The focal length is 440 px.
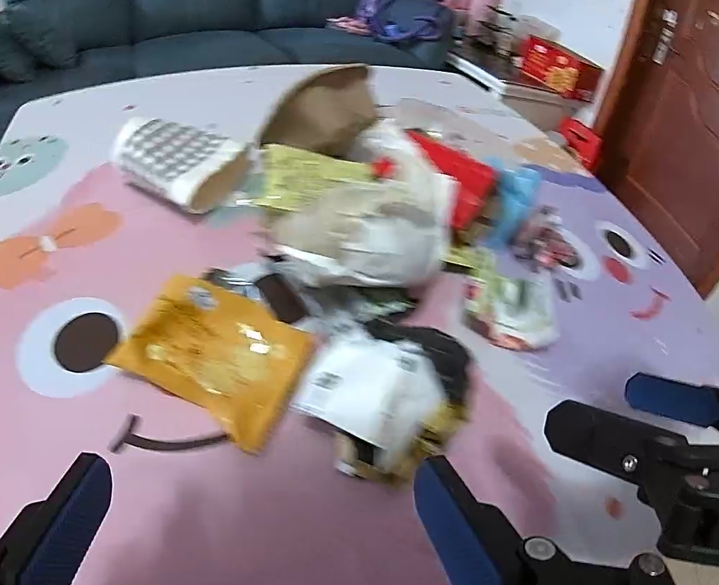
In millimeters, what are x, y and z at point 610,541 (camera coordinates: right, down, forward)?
(150, 129, 186)

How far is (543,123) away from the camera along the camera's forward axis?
2.091m

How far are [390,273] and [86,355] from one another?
0.544 feet

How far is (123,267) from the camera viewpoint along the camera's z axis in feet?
0.796

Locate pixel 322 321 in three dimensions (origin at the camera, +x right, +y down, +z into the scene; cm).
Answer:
(-2.0, 1.6, 24.1)

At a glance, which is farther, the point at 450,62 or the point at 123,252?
the point at 450,62

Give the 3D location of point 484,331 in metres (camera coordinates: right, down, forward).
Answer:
(0.079, 0.023, 0.266)

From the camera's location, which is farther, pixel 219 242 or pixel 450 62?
pixel 450 62

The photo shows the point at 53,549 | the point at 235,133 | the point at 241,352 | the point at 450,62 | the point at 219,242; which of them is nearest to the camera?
the point at 53,549

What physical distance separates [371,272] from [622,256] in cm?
31.1

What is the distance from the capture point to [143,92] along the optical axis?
435 millimetres

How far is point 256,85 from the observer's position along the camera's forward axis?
48.6 cm

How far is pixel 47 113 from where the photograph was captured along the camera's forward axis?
1.260 ft

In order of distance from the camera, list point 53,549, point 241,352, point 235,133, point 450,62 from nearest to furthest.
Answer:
point 53,549, point 241,352, point 235,133, point 450,62

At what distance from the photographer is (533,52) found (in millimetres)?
2071

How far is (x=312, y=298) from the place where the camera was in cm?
25.2

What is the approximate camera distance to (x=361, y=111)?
1.079ft

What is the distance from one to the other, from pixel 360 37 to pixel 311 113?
6.698 feet

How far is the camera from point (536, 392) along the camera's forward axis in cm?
24.4

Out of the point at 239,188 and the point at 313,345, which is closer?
the point at 313,345

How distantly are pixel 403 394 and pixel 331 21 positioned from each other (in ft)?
7.639

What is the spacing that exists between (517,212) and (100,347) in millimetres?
282

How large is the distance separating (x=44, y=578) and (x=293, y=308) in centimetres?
19.9
